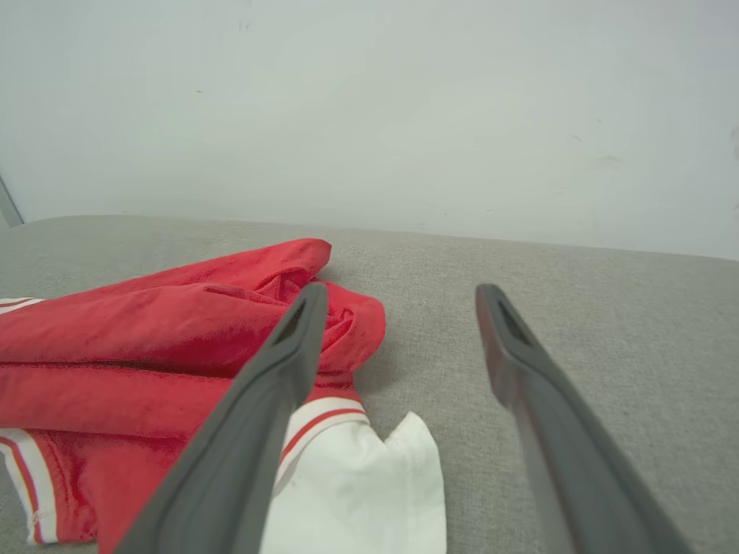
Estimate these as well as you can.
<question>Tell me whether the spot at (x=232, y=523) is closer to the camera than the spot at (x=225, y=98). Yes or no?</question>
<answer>yes</answer>
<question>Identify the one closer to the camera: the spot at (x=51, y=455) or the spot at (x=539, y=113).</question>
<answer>the spot at (x=51, y=455)</answer>
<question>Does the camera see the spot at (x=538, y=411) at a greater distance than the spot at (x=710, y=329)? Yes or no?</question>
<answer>no</answer>
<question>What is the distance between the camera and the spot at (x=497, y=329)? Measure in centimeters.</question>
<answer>about 8.6 centimetres</answer>
